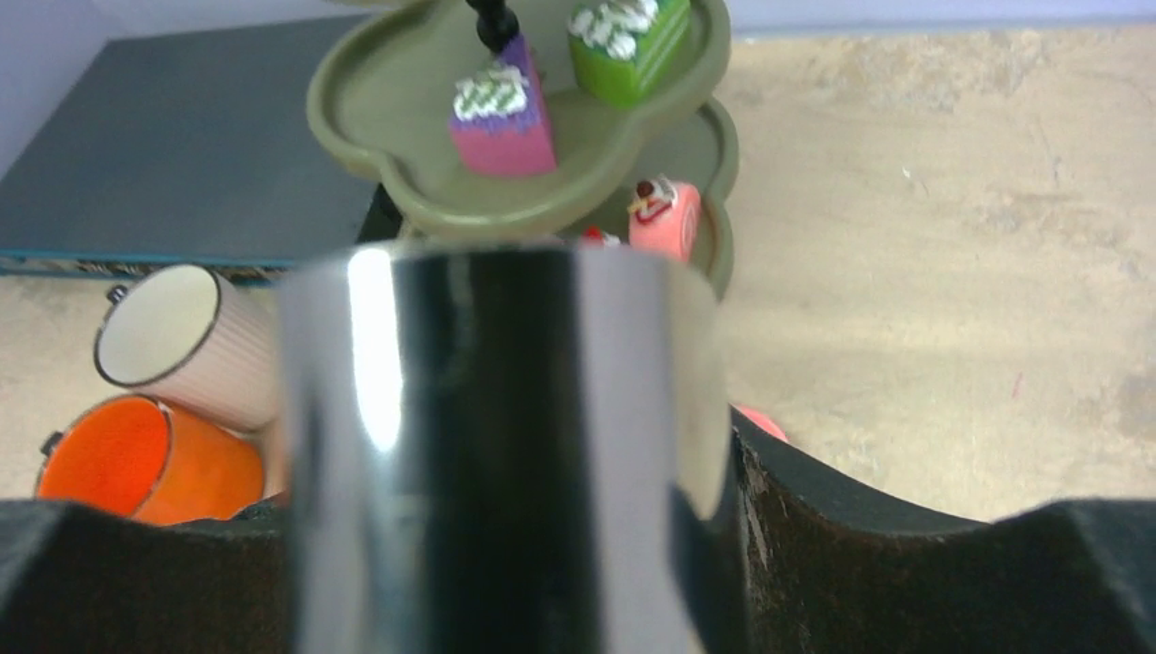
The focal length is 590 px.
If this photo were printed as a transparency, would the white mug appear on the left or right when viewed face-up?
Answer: left
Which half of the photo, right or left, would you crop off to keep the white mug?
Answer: right
